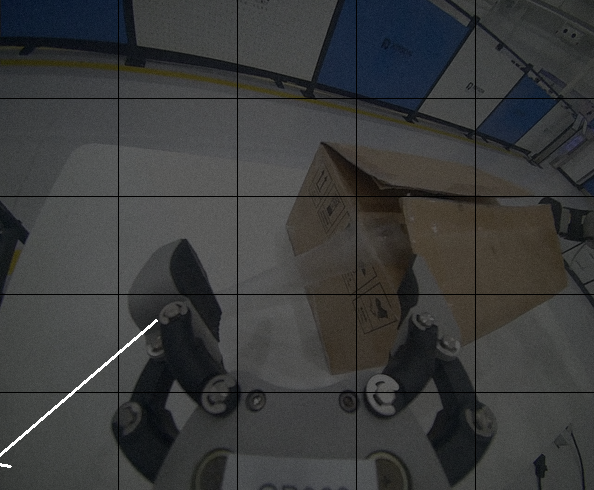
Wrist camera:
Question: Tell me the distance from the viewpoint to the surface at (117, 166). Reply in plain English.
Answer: About 0.34 metres.

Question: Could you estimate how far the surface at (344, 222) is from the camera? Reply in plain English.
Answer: About 0.22 metres from the camera.

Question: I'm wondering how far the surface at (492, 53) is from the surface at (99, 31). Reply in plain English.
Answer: I get 3.52 metres.

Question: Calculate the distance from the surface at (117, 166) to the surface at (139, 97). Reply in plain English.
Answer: roughly 1.54 metres

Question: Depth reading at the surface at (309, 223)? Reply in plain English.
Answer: Close to 0.29 metres.

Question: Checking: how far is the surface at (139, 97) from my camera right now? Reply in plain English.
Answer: It's about 1.37 metres away.

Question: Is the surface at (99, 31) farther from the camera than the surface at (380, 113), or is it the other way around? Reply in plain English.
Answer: That would be the surface at (380, 113).

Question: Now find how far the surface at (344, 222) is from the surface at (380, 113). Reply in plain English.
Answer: About 2.73 metres.

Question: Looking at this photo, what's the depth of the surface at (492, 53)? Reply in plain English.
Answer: That's 2.06 metres.

